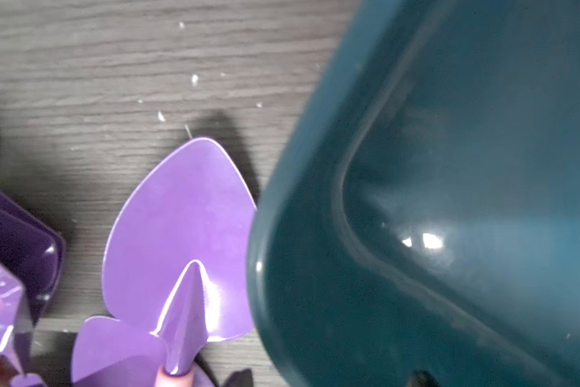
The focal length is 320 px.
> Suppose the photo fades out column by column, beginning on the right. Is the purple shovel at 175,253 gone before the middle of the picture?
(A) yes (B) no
B
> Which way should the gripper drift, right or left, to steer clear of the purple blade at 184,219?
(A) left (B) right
B
